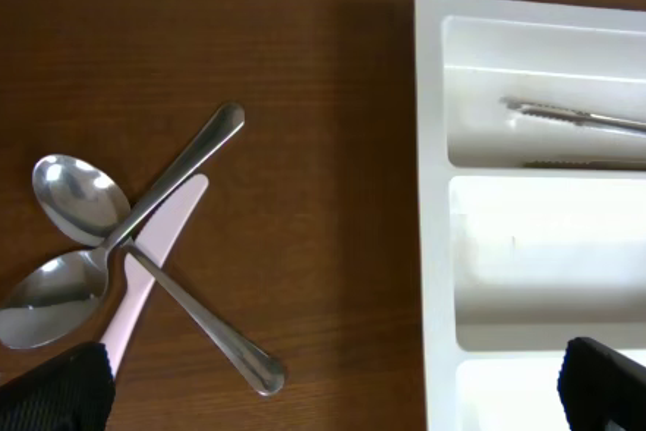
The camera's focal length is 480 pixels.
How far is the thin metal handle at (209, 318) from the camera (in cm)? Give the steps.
Actual size: about 11.5 cm
Endpoints: (145, 253), (280, 389)
Size in the image = sqrt((280 - 145)^2 + (389 - 253)^2) = 192 px
Depth = focal length * actual size / size in the image = 480 * 11.5 / 192 = 28.8 cm
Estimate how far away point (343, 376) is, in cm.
28.9
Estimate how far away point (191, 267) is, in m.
0.292
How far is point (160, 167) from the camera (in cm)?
30.4
